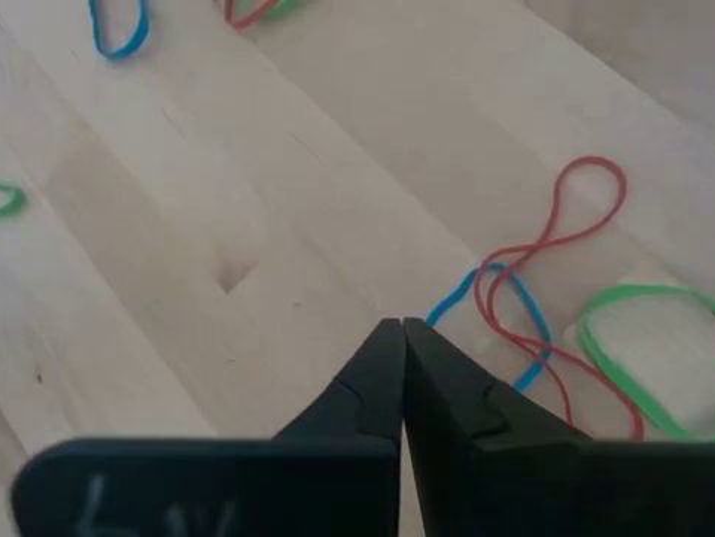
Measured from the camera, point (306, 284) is 0.221 m away.
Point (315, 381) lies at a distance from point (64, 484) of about 0.183 m.
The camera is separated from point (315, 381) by 0.214 m.
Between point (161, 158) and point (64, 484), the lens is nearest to point (64, 484).
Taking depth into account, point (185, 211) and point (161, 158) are 0.033 m apart.
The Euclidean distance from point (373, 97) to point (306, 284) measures 0.092 m.
